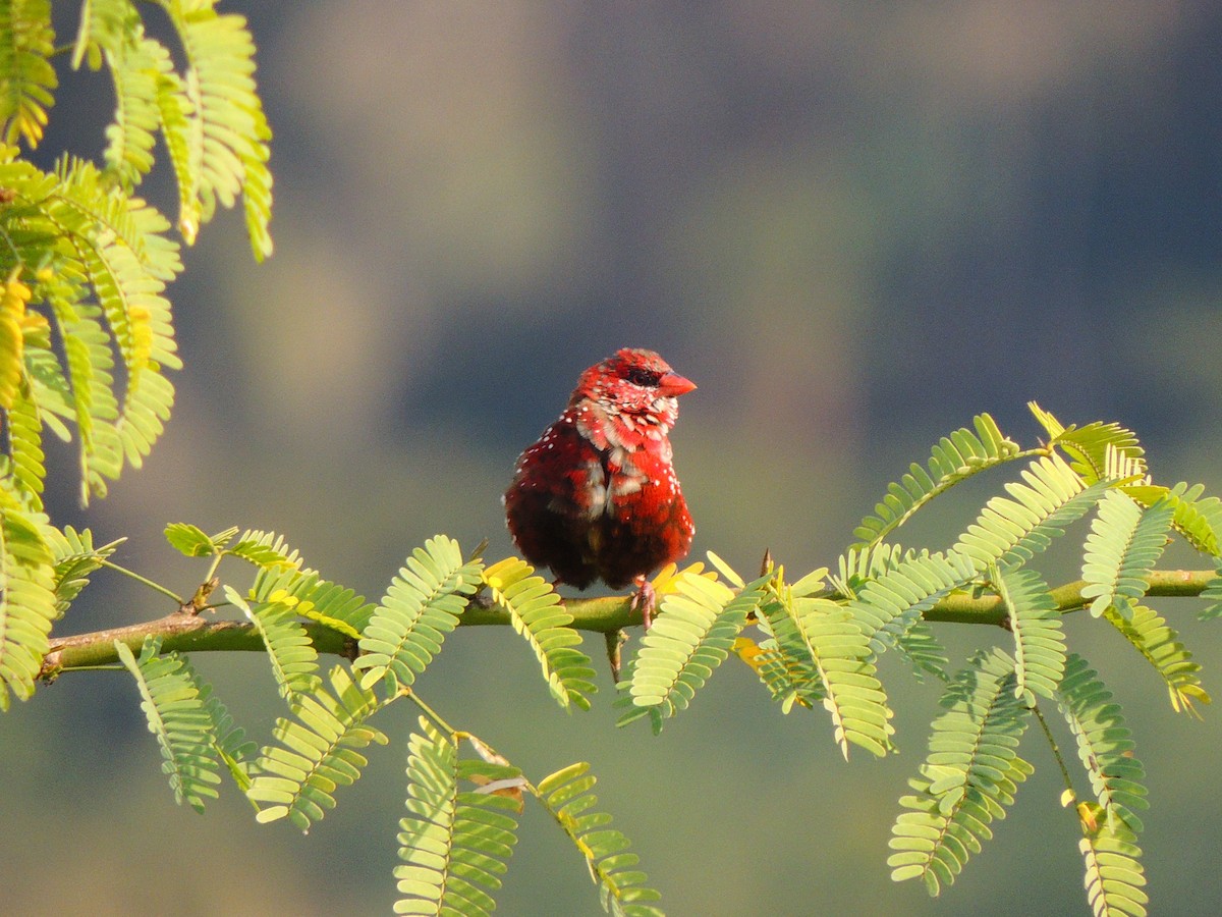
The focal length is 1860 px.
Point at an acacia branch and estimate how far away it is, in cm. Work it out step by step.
Pixel: (485, 612)
Edges: (49, 655), (1212, 579)
Span in pixels = sqrt((1212 - 49)^2 + (655 - 579)^2) = 1165 px
Real span: about 30.5 cm
Depth = focal length * real span / span in pixels = 1860 * 30.5 / 1165 = 48.7 cm
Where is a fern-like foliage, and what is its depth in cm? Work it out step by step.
Pixel: (963, 774)
Edges: (927, 886), (1007, 656)
Span in pixels = sqrt((1007 - 927)^2 + (886 - 656)^2) = 244 px
Real span: about 6.1 cm
Depth = focal length * real span / span in pixels = 1860 * 6.1 / 244 = 46.5 cm
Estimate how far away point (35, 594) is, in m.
0.437
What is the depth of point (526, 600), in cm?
49.4
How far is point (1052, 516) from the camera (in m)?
0.495
